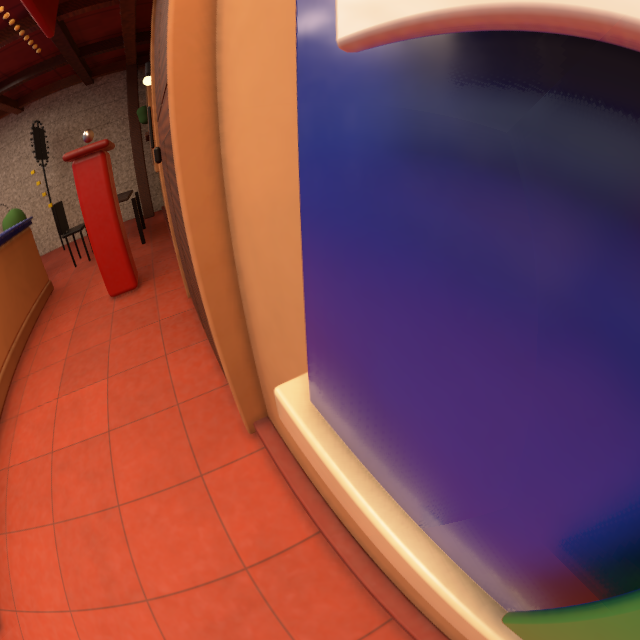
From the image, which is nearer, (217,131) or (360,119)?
(360,119)

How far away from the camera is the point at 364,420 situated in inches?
9.23

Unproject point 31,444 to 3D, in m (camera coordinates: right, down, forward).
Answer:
(-1.561, 0.674, 0.794)

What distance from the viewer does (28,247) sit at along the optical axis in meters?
1.675

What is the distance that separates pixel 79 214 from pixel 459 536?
660.5cm

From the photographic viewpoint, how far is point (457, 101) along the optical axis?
7.5 cm

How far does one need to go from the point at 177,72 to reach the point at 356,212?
1.836 feet

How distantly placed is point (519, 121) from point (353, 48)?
6.3cm

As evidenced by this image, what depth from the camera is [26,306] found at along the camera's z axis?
154.2 cm

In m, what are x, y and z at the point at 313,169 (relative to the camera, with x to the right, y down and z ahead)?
(-0.004, -0.104, 0.173)

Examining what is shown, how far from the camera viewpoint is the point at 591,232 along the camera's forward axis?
0.179 feet

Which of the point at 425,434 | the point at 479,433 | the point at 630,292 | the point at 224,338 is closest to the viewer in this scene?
the point at 630,292

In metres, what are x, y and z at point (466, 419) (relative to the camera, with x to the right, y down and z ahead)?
(0.080, 0.054, 0.130)

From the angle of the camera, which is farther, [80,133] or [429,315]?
[80,133]

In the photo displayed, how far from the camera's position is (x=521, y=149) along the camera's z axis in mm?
65

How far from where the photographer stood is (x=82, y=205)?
4.732 ft

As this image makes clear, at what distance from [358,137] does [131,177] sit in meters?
6.200

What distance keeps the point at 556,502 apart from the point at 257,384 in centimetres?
91.0

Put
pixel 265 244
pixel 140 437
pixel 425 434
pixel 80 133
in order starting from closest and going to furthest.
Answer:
1. pixel 425 434
2. pixel 265 244
3. pixel 140 437
4. pixel 80 133

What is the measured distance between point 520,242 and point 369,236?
0.087m

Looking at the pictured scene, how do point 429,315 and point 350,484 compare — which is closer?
point 429,315

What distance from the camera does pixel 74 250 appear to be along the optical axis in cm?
339.9

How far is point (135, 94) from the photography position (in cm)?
294.4
